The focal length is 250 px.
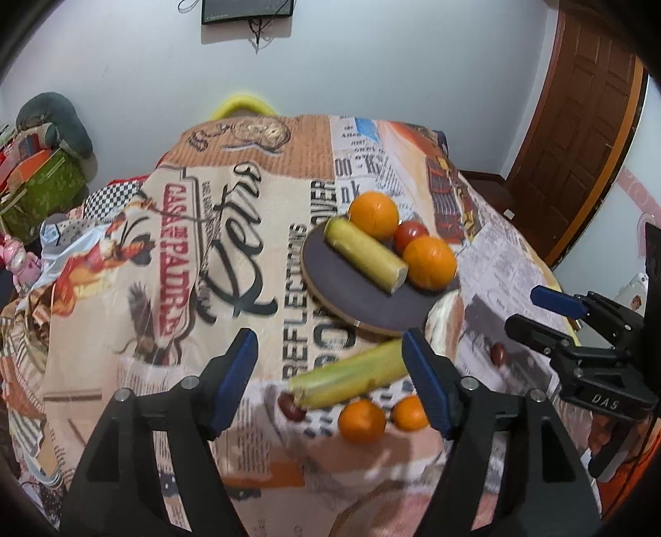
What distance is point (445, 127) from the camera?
1.381m

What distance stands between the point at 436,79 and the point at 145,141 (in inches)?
64.71

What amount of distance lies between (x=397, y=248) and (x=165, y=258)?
284mm

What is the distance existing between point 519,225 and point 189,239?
78.41 inches

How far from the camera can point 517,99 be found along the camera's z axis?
1238 millimetres

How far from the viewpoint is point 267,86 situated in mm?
969

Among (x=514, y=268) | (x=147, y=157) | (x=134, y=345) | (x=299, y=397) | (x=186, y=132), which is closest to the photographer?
(x=299, y=397)

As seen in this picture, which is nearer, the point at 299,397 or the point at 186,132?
the point at 299,397

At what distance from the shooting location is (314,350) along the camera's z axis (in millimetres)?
228

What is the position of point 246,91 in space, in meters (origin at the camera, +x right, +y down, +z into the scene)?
(-0.403, -0.838, 0.955)

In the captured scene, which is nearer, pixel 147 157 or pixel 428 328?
pixel 428 328

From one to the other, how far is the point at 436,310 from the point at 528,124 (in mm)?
2213

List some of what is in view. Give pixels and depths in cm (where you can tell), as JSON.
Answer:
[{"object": "wooden door", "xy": [578, 123]}, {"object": "cut banana", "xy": [364, 259], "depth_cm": 27.3}, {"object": "dark round plate", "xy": [351, 290], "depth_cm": 27.0}, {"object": "tomato", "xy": [409, 234]}, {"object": "printed newspaper-style cloth", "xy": [173, 248], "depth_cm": 26.4}]

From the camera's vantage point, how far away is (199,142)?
39.9 centimetres

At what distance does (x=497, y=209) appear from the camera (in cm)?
156.3

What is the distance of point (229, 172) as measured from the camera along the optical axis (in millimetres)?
375

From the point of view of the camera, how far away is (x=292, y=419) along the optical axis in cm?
17.8

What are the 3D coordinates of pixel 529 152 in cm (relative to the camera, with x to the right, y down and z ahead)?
(160.8, -92.7, 143.5)
